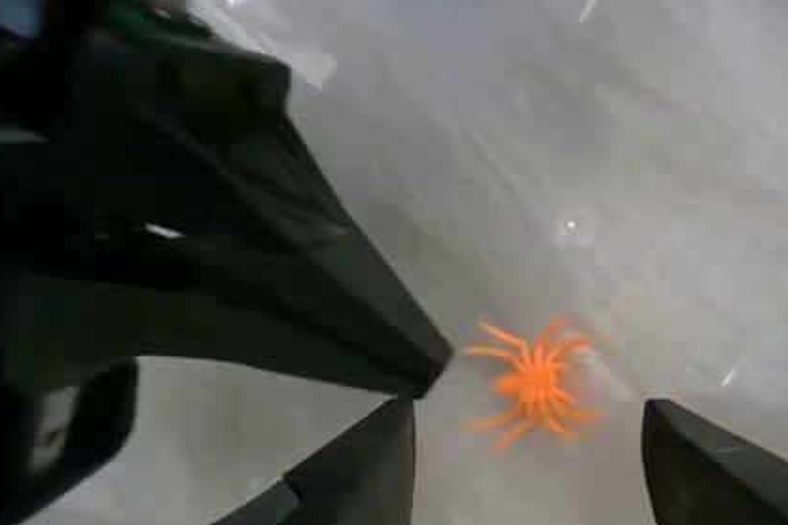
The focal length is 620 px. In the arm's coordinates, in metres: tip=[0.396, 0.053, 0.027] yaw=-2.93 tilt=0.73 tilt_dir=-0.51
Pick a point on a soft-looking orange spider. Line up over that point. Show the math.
Soft-looking orange spider: pixel (546, 402)
Where the gripper would land: (613, 428)
Error right in the picture ≈ -0.016 m
Error up in the picture ≈ 0.006 m
Picture right, in the arm's axes = (cos(yaw), sin(yaw)) = (cos(-2.93), sin(-2.93)) = (-0.978, -0.210)
Picture up, in the arm's axes = (-sin(yaw), cos(yaw)) = (0.210, -0.978)
Move = error right × picture right + error up × picture up = -0.016 × (-0.978, -0.210) + 0.006 × (0.210, -0.978) = (0.017, -0.003) m
Target = tip + move = (0.396, 0.053) + (0.017, -0.003) = (0.413, 0.050) m
Distance to move = √(0.017² + (-0.003)²) = 0.017 m
Lined up before the move (within 0.02 m)? 0.017 < 0.02, so yes
